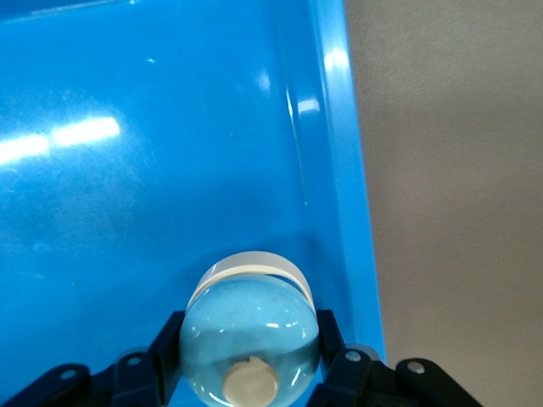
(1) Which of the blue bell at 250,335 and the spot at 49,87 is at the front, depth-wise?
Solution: the blue bell at 250,335
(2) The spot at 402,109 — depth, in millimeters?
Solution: 168 mm
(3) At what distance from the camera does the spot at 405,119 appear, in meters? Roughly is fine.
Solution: 0.17 m
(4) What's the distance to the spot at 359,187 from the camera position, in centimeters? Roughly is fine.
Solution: 14 cm
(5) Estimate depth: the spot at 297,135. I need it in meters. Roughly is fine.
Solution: 0.16 m
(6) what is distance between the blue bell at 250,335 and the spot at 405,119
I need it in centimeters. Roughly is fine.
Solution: 13 cm
